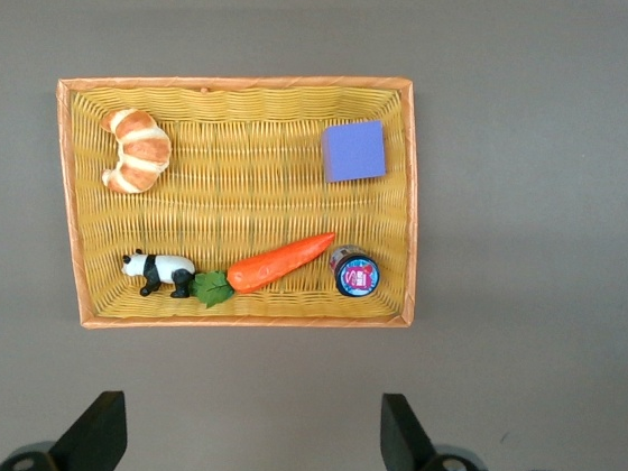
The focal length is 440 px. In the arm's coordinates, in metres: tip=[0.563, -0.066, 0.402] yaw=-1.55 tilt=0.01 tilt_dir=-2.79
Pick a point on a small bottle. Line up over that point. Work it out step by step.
Small bottle: at (356, 271)
Where the gripper would land: (271, 276)
Error right in the picture ~ 0.093 m
Error up in the picture ~ 0.011 m
Picture right, in the arm's axes = (cos(yaw), sin(yaw)) = (cos(-1.55), sin(-1.55)) = (0.021, -1.000)
Picture up, in the arm's axes = (-sin(yaw), cos(yaw)) = (1.000, 0.021)
Move = error right * picture right + error up * picture up = 0.093 * (0.021, -1.000) + 0.011 * (1.000, 0.021) = (0.013, -0.093) m
Goal = tip + move = (0.563, -0.066) + (0.013, -0.093) = (0.576, -0.159) m
Distance to move = sqrt(0.013**2 + (-0.093)**2) = 0.094 m
Lined up already (within 0.02 m)? 0.094 >= 0.02, so no
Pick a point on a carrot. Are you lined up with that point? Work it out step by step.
Carrot: at (248, 275)
Where the gripper would land: (271, 276)
Error right in the picture ~ -0.028 m
Error up in the picture ~ 0.003 m
Picture right, in the arm's axes = (cos(yaw), sin(yaw)) = (cos(-1.55), sin(-1.55)) = (0.021, -1.000)
Picture up, in the arm's axes = (-sin(yaw), cos(yaw)) = (1.000, 0.021)
Move = error right * picture right + error up * picture up = -0.028 * (0.021, -1.000) + 0.003 * (1.000, 0.021) = (0.002, 0.028) m
Goal = tip + move = (0.563, -0.066) + (0.002, 0.028) = (0.565, -0.038) m
Distance to move = sqrt(0.002**2 + 0.028**2) = 0.028 m
Lined up (within 0.02 m)? 0.028 >= 0.02, so no
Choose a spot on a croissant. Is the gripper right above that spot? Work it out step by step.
Croissant: at (144, 142)
Where the gripper would land: (271, 276)
Error right in the picture ~ -0.141 m
Error up in the picture ~ 0.159 m
Picture right, in the arm's axes = (cos(yaw), sin(yaw)) = (cos(-1.55), sin(-1.55)) = (0.021, -1.000)
Picture up, in the arm's axes = (-sin(yaw), cos(yaw)) = (1.000, 0.021)
Move = error right * picture right + error up * picture up = -0.141 * (0.021, -1.000) + 0.159 * (1.000, 0.021) = (0.156, 0.144) m
Goal = tip + move = (0.563, -0.066) + (0.156, 0.144) = (0.719, 0.078) m
Distance to move = sqrt(0.156**2 + 0.144**2) = 0.212 m
Lined up (within 0.02 m)? 0.212 >= 0.02, so no
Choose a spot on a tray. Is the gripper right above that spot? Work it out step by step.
Tray: at (243, 191)
Where the gripper would land: (271, 276)
Error right in the picture ~ -0.033 m
Error up in the picture ~ 0.105 m
Picture right, in the arm's axes = (cos(yaw), sin(yaw)) = (cos(-1.55), sin(-1.55)) = (0.021, -1.000)
Picture up, in the arm's axes = (-sin(yaw), cos(yaw)) = (1.000, 0.021)
Move = error right * picture right + error up * picture up = -0.033 * (0.021, -1.000) + 0.105 * (1.000, 0.021) = (0.104, 0.035) m
Goal = tip + move = (0.563, -0.066) + (0.104, 0.035) = (0.667, -0.031) m
Distance to move = sqrt(0.104**2 + 0.035**2) = 0.110 m
Lined up (within 0.02 m)? 0.110 >= 0.02, so no
